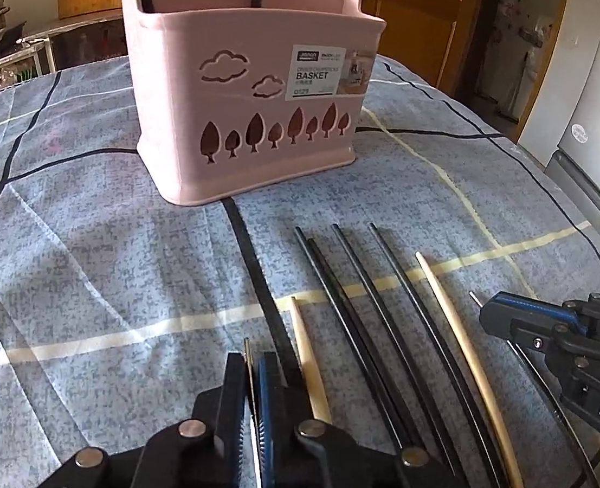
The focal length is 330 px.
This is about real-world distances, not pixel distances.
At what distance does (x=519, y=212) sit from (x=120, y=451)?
312 millimetres

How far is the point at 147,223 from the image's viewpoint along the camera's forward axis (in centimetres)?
16.3

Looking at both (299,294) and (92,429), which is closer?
(92,429)

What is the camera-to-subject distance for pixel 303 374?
0.123 m

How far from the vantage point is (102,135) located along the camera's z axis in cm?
22.1

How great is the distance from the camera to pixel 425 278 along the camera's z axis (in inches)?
6.75

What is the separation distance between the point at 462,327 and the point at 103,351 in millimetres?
166

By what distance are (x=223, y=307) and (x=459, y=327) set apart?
115mm

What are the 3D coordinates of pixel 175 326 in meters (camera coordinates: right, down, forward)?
(-0.051, 0.034, 0.127)

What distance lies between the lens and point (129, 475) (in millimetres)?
55

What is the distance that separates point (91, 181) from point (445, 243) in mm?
228

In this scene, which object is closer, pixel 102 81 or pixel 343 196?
pixel 343 196

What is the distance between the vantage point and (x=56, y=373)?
0.327 feet

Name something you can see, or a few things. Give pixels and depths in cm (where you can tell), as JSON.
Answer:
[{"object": "pink chopstick basket", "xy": [248, 83], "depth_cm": 15.5}, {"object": "thin metal chopstick", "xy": [254, 445]}]

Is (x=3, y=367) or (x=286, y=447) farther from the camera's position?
(x=3, y=367)

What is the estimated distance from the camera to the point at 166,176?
7.09 inches

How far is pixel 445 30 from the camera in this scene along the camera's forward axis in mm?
1324

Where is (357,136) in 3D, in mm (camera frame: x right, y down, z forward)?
(51, -91, 271)
